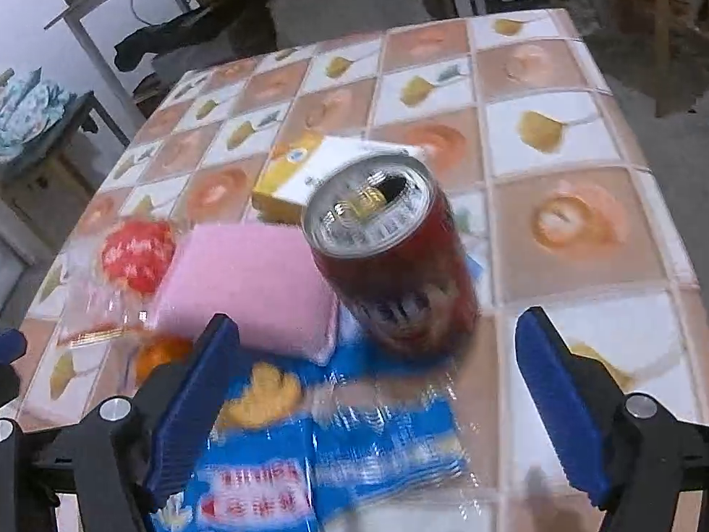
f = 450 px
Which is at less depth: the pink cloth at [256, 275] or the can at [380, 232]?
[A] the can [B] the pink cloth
A
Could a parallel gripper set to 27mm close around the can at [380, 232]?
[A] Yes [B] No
B
